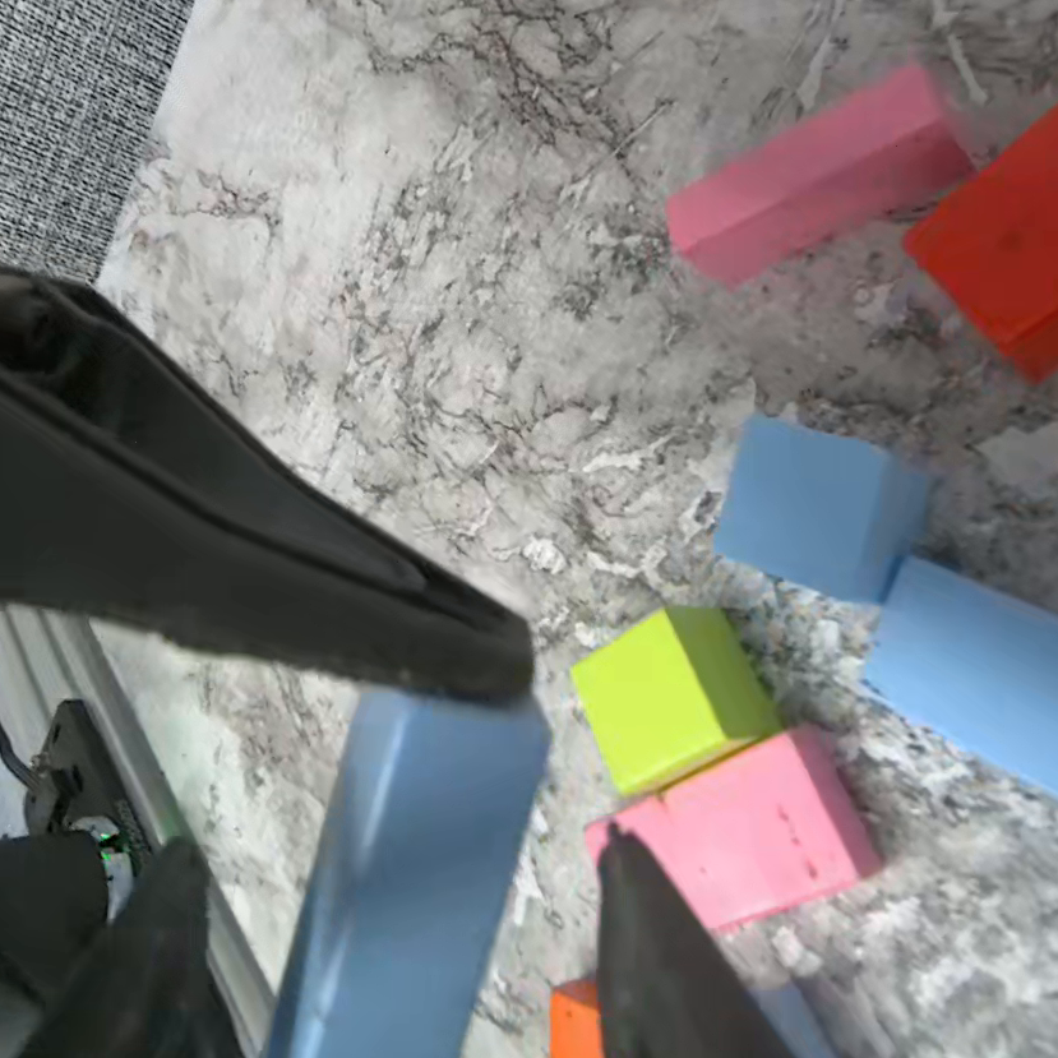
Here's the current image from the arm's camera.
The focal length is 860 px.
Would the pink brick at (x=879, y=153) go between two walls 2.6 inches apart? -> yep
